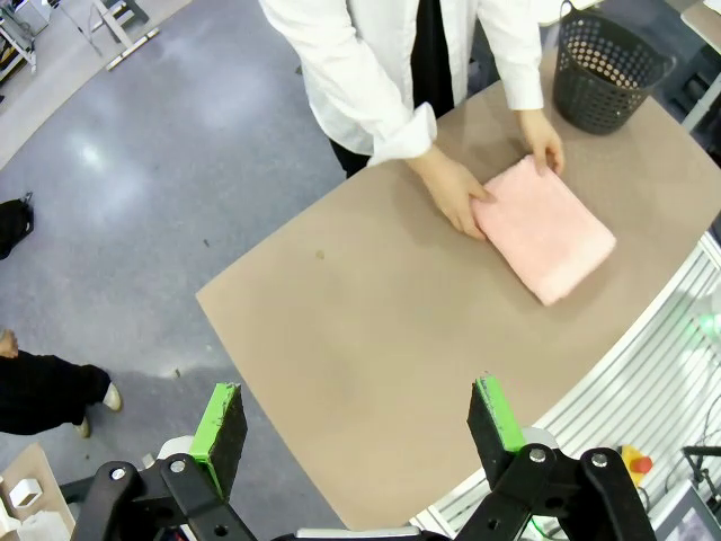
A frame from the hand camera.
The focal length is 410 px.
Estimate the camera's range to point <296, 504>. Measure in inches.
57.1 in
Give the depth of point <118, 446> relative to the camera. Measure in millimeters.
1600 mm
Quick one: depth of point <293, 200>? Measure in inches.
72.9 in
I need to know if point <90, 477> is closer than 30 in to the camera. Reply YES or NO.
NO
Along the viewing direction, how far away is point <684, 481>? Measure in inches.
26.2 in
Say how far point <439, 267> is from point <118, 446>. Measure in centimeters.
175.8 cm
